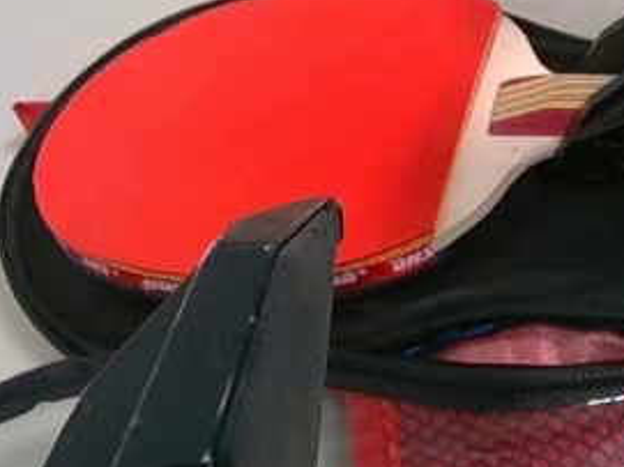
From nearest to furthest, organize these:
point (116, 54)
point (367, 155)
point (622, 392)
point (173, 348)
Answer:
1. point (173, 348)
2. point (622, 392)
3. point (367, 155)
4. point (116, 54)

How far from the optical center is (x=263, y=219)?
0.091 m

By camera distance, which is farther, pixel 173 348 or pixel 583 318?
pixel 583 318

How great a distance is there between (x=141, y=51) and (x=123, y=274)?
0.108 meters

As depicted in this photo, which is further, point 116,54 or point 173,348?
point 116,54

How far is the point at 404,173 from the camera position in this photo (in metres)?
0.260

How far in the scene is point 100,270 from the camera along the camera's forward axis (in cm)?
27.8

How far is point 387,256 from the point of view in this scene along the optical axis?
243mm

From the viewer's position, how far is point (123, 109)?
32.2 cm

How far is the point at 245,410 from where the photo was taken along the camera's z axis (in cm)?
6.7

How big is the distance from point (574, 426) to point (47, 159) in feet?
0.636

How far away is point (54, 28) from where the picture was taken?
41.1 centimetres

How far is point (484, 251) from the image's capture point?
248 millimetres

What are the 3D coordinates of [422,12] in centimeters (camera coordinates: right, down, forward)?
(3.8, -7.6, 31.0)

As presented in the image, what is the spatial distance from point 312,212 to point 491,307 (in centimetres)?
14.6

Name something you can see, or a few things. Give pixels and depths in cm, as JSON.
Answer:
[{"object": "table tennis paddle", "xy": [268, 116], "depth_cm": 29.6}]

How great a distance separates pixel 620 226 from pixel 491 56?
74 millimetres

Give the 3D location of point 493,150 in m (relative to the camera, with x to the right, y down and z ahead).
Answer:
(0.051, -0.023, 0.253)
